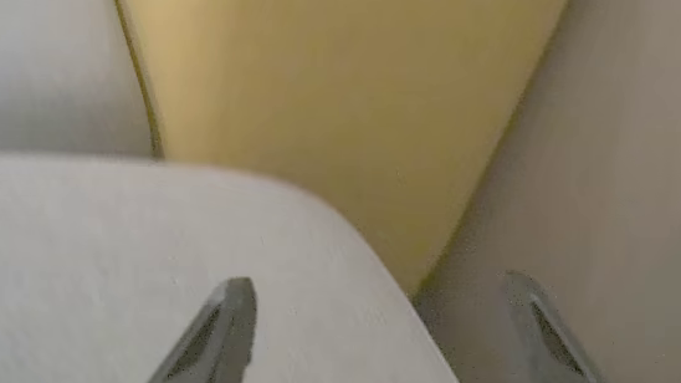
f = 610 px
What's the range from the camera to the spot at (233, 1)? [m] Round it.
0.46 m
What's the range from the camera to the spot at (103, 115)? [m] Round it.
0.50 m
What's the range from the camera to the spot at (372, 8)? [m] Round it.
0.44 m
What's the range from the camera to the spot at (582, 161)? [m] Round it.
0.52 m
What's the range from the camera to the spot at (117, 36)? [m] Round it.
0.59 m
What's the range from the camera to the spot at (36, 309)? [m] Round it.
0.26 m
the depth at the spot at (0, 296)? [m] Round it.
0.26 m
